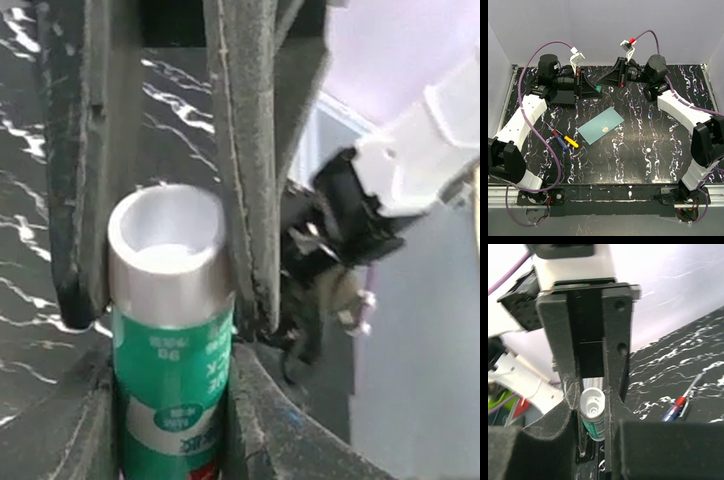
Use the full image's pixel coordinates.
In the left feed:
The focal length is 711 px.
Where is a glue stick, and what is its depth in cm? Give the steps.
Position in the image: (173, 356)
Edge pixels: (113, 368), (229, 362)
Apparent span = √((229 - 113)² + (368 - 362)²) = 116 px
Actual span ≈ 2.0 cm
Depth = focal length × actual span / apparent span = 711 × 2.0 / 116 = 12.3 cm
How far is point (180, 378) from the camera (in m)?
0.12
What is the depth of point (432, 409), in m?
0.71
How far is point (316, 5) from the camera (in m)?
0.14
